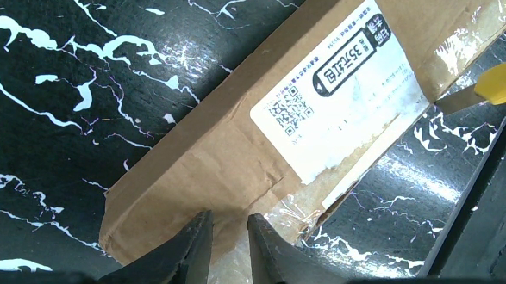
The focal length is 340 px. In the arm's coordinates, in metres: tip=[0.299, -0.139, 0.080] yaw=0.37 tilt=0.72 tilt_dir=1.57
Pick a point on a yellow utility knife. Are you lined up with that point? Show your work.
Yellow utility knife: pixel (490, 89)
Where the gripper would land if it went straight down: (226, 219)
Offset right in the picture: about 0.106 m
Offset up in the picture: about 0.058 m
Picture right, in the arm's axes = (cos(yaw), sin(yaw)) = (cos(0.37), sin(0.37)) = (0.932, 0.362)
Picture up, in the arm's axes = (-sin(yaw), cos(yaw)) = (-0.362, 0.932)
Move = offset right * picture right + offset up * picture up = 0.106 * (0.932, 0.362) + 0.058 * (-0.362, 0.932) = (0.078, 0.092) m
Target = tip + move = (0.299, -0.139) + (0.078, 0.092) = (0.377, -0.047) m
Distance to move = sqrt(0.078^2 + 0.092^2) = 0.121 m
Lined up (within 0.02 m)? 0.121 >= 0.02, so no
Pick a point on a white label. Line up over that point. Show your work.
White label: pixel (338, 100)
Where the gripper would land if it went straight down: (226, 219)
Offset right in the picture: about 0.051 m
Offset up in the picture: about 0.053 m
Picture right, in the arm's axes = (cos(yaw), sin(yaw)) = (cos(0.37), sin(0.37)) = (0.932, 0.362)
Picture up, in the arm's axes = (-sin(yaw), cos(yaw)) = (-0.362, 0.932)
Move = offset right * picture right + offset up * picture up = 0.051 * (0.932, 0.362) + 0.053 * (-0.362, 0.932) = (0.028, 0.068) m
Target = tip + move = (0.299, -0.139) + (0.028, 0.068) = (0.327, -0.071) m
Distance to move = sqrt(0.028^2 + 0.068^2) = 0.074 m
Lined up to begin with (within 0.02 m)? 0.074 >= 0.02, so no
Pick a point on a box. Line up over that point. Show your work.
Box: pixel (377, 25)
Where the gripper would land if it went straight down: (226, 219)
Offset right in the picture: about 0.067 m
Offset up in the picture: about 0.085 m
Picture right, in the arm's axes = (cos(yaw), sin(yaw)) = (cos(0.37), sin(0.37)) = (0.932, 0.362)
Picture up, in the arm's axes = (-sin(yaw), cos(yaw)) = (-0.362, 0.932)
Move = offset right * picture right + offset up * picture up = 0.067 * (0.932, 0.362) + 0.085 * (-0.362, 0.932) = (0.032, 0.103) m
Target = tip + move = (0.299, -0.139) + (0.032, 0.103) = (0.331, -0.036) m
Distance to move = sqrt(0.032^2 + 0.103^2) = 0.108 m
Lined up to begin with (within 0.02 m)? 0.108 >= 0.02, so no
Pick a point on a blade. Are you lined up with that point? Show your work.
Blade: pixel (465, 98)
Where the gripper would land if it went straight down: (226, 219)
Offset right in the picture: about 0.110 m
Offset up in the picture: about 0.055 m
Picture right, in the arm's axes = (cos(yaw), sin(yaw)) = (cos(0.37), sin(0.37)) = (0.932, 0.362)
Picture up, in the arm's axes = (-sin(yaw), cos(yaw)) = (-0.362, 0.932)
Move = offset right * picture right + offset up * picture up = 0.110 * (0.932, 0.362) + 0.055 * (-0.362, 0.932) = (0.083, 0.091) m
Target = tip + move = (0.299, -0.139) + (0.083, 0.091) = (0.382, -0.048) m
Distance to move = sqrt(0.083^2 + 0.091^2) = 0.123 m
Lined up (within 0.02 m)? 0.123 >= 0.02, so no
